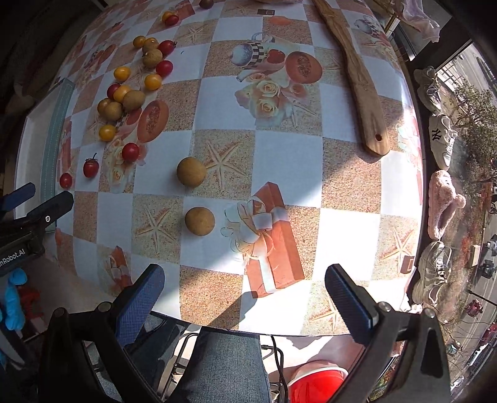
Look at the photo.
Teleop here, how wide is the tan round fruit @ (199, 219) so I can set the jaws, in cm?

Around 2.5cm across.

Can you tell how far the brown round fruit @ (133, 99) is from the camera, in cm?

The depth is 16.0cm.

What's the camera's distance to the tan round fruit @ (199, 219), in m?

Close to 0.151m.

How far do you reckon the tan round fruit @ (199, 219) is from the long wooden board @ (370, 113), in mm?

Somewhere around 191mm.

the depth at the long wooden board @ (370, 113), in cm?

About 14.0cm.

